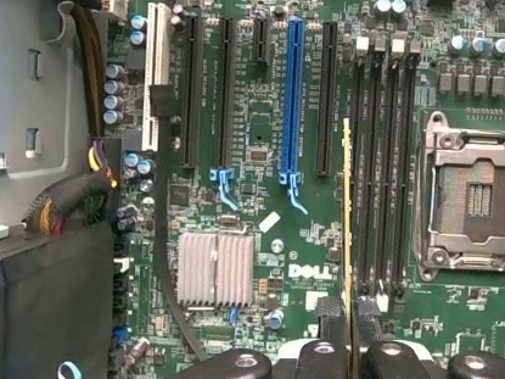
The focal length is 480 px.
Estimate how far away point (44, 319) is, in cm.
20.5
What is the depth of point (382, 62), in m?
0.284
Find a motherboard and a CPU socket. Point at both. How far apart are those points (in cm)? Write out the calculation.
Motherboard: pixel (416, 78), depth ~ 28.9 cm
CPU socket: pixel (478, 178), depth ~ 28.8 cm
Offset across the image ~ 7.1 cm
Depth offset = 28.9 - 28.8 = 0.1 cm
Total distance = sqrt(offset across the image**2 + depth offset**2) = sqrt(7.1**2 + 0.1**2) = 7.1 cm
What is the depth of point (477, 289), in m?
0.294
